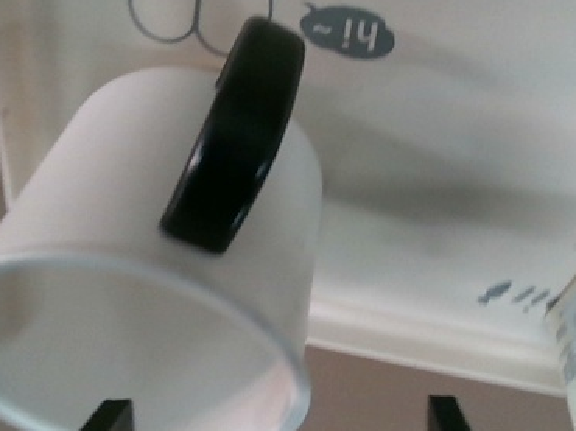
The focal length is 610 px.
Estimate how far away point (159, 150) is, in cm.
15.5
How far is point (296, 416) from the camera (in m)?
0.156
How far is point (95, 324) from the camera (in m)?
0.202
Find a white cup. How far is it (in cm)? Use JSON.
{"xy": [83, 305], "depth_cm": 20.0}
